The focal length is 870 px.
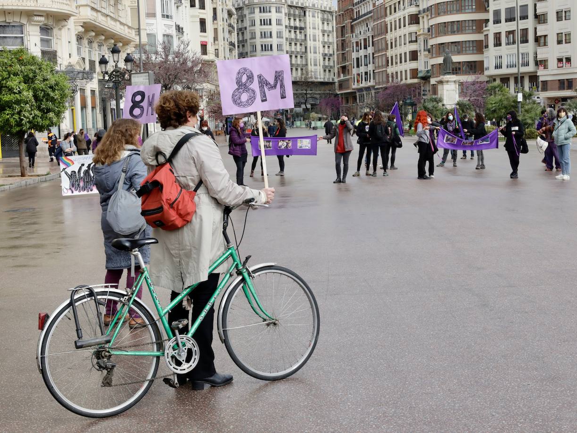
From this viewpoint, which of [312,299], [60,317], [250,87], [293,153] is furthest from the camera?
[293,153]

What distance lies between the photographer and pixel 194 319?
5.16 meters

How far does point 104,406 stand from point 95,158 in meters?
2.43

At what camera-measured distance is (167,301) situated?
7472 millimetres

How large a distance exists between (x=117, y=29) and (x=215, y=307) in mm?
51206

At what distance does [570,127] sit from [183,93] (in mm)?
17493

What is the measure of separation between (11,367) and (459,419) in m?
3.03

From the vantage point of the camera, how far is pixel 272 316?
5.40m

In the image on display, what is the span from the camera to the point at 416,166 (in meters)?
29.2

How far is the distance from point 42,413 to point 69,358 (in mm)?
460

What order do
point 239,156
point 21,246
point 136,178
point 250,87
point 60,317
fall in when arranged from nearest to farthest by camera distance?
1. point 60,317
2. point 136,178
3. point 250,87
4. point 21,246
5. point 239,156

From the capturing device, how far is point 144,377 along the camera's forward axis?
193 inches

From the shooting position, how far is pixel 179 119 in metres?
5.11

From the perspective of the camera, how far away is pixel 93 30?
5239 cm

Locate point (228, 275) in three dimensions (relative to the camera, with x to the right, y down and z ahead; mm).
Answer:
(-359, 352, 5202)

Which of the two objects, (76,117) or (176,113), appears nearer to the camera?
(176,113)

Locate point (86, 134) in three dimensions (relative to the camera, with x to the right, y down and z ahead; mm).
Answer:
(-10530, -4269, 45286)

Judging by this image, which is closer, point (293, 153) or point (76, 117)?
point (293, 153)

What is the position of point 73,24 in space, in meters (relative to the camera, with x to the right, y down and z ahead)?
(-11.79, -10.51, 47.61)

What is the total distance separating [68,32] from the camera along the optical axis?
154ft

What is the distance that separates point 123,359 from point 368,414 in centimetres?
138

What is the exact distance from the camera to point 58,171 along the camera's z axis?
32.9 meters
